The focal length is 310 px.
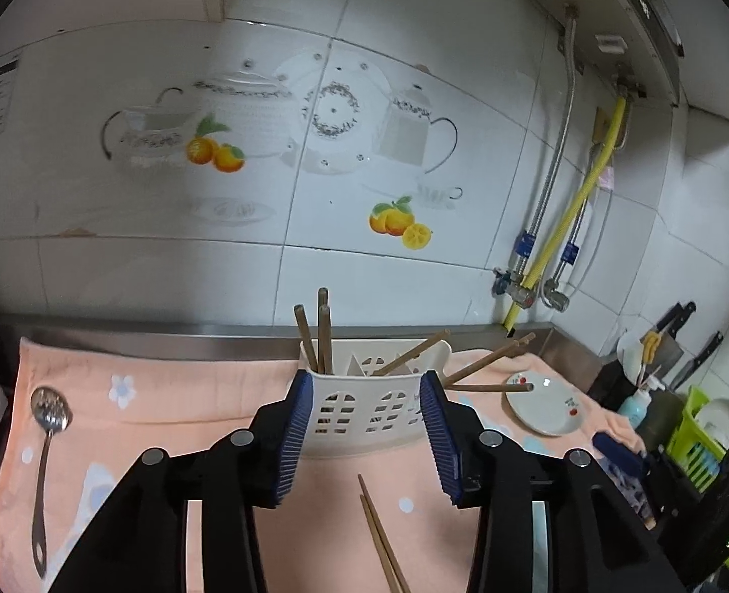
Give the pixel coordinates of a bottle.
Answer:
[638, 408]

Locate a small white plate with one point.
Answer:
[545, 403]

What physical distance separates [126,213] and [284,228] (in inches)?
7.42

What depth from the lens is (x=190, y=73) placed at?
218mm

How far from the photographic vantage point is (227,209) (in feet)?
1.00

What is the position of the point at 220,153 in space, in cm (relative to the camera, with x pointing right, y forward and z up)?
(-15.0, 27.4, 14.9)

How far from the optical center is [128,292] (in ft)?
0.96

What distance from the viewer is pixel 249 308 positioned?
0.37 m

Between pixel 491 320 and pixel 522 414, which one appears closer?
pixel 522 414

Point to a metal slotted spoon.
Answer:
(46, 438)

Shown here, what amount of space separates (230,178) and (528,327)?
62.9 centimetres

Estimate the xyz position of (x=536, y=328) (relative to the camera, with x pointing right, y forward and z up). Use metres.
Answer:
(0.388, 0.624, -0.072)

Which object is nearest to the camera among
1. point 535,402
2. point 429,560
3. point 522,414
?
point 429,560

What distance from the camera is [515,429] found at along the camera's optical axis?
1.542 feet

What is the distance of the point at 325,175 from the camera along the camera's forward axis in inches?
13.07

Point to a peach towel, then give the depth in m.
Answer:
(162, 408), 0.312 m

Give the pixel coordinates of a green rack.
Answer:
[706, 443]

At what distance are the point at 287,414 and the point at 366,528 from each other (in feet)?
0.92

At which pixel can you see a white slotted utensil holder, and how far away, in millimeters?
(363, 408), 327 millimeters

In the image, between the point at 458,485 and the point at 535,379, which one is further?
the point at 535,379

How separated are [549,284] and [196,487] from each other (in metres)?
0.65

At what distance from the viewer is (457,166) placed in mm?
390

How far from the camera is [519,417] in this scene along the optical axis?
0.47m
